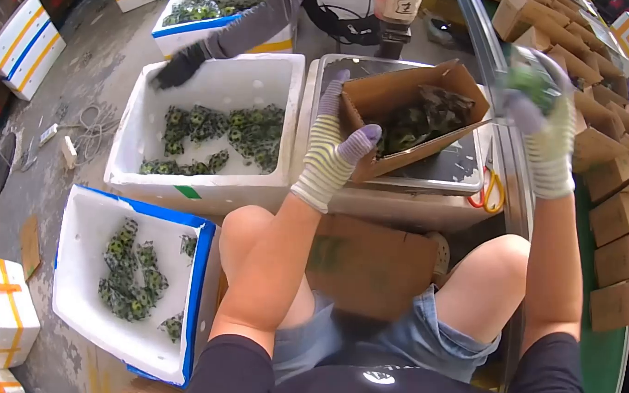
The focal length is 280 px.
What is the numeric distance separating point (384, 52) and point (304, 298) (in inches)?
21.59

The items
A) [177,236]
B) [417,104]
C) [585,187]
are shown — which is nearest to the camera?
[417,104]

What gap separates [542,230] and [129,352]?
0.827 m

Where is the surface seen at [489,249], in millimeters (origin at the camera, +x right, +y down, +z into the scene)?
(287, 88, 400)

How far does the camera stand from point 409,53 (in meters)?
1.112

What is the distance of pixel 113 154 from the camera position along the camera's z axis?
1.924ft

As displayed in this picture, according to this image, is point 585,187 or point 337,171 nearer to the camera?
point 337,171

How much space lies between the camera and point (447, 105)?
37.8cm

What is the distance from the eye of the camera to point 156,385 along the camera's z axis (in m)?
0.478

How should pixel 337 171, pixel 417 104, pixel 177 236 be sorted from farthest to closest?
1. pixel 177 236
2. pixel 417 104
3. pixel 337 171

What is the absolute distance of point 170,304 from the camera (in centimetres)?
75.6

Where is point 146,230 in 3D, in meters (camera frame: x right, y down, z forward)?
(-0.555, 0.105, 0.808)

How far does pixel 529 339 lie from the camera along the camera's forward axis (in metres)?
0.246

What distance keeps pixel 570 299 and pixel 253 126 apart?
0.899m

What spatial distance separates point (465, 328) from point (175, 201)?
0.713m

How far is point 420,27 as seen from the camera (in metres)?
1.097

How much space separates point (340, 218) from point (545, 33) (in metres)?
0.730

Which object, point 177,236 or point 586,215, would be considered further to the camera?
point 177,236

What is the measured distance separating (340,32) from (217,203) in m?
0.628

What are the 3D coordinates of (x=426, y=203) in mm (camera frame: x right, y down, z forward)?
(244, 15, 587)

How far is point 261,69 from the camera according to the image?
710 millimetres

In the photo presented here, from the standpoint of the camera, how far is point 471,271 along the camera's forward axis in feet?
1.337
